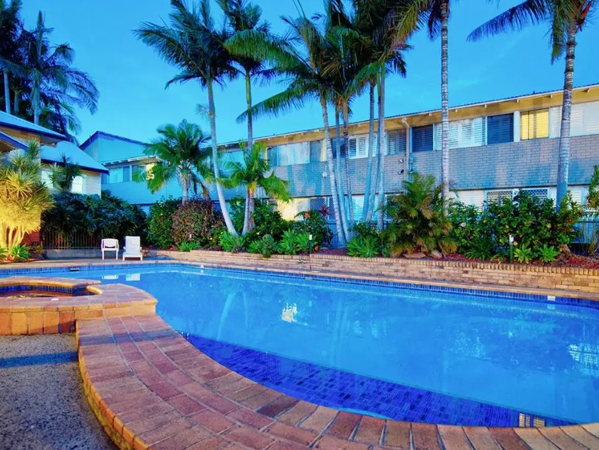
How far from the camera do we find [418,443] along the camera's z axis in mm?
1893

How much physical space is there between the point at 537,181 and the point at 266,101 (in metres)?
10.3

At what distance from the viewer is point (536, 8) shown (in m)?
10.7

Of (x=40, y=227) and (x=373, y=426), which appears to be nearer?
(x=373, y=426)

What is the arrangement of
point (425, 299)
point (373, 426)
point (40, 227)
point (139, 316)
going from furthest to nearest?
point (40, 227)
point (425, 299)
point (139, 316)
point (373, 426)

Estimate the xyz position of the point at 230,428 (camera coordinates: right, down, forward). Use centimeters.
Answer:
(-38, 114, 204)

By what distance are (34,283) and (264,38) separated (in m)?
10.5

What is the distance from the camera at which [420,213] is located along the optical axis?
32.4 feet

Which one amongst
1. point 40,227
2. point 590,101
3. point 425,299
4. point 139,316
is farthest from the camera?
point 40,227

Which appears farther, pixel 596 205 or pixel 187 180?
pixel 187 180

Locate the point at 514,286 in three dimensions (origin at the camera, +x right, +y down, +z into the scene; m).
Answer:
(4.84, 1.40, 7.95)

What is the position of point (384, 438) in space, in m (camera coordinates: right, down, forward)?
(0.47, 1.18, 1.94)

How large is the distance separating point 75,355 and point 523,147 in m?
14.2

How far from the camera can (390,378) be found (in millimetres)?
3816

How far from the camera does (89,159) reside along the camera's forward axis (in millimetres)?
22907

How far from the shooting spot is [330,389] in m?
3.50

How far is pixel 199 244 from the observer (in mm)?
16816

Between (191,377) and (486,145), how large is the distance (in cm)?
1406

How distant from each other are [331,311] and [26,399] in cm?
508

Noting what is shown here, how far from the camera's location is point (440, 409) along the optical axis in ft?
9.97

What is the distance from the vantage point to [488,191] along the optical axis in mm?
13697

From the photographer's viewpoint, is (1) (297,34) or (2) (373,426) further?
(1) (297,34)

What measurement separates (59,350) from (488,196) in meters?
13.9
